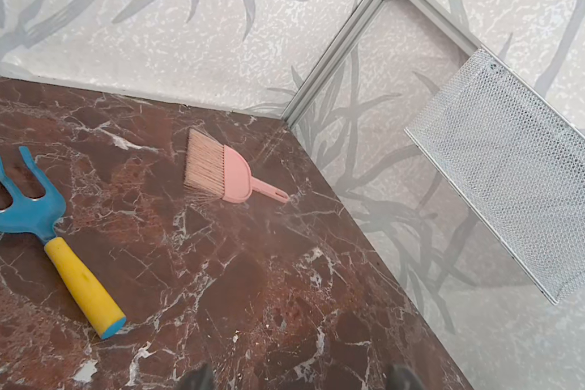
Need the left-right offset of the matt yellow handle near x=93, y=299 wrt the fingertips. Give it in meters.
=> Roughly 0.186 meters left.
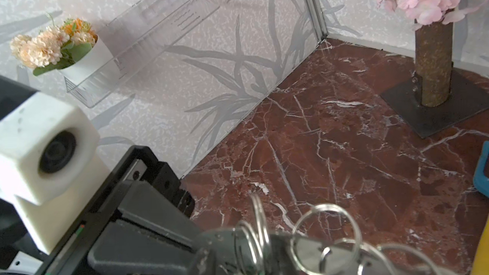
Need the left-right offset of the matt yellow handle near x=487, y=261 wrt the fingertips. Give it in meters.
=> Roughly 0.327 meters right.
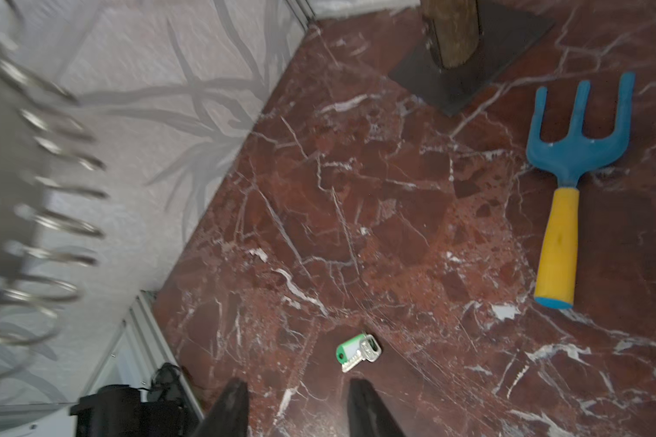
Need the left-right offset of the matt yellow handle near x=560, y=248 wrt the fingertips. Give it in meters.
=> Roughly 0.228 meters right.
